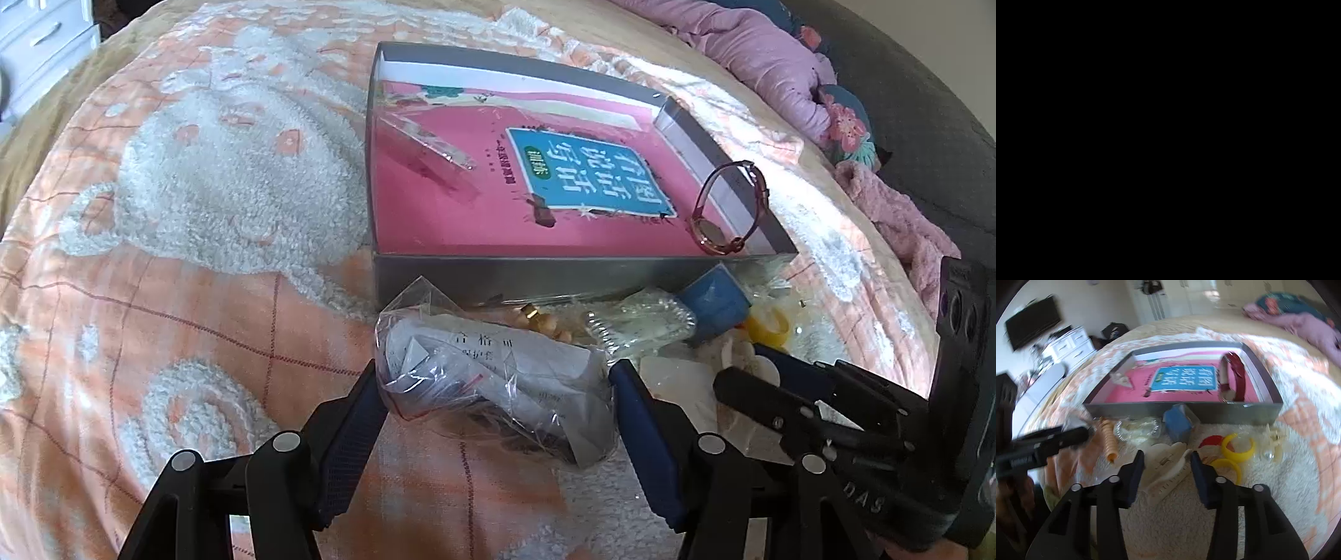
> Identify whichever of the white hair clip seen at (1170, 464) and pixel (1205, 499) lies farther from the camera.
white hair clip seen at (1170, 464)
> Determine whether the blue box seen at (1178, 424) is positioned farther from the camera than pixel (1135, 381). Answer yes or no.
no
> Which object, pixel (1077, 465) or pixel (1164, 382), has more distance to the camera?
pixel (1164, 382)
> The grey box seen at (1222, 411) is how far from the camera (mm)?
141
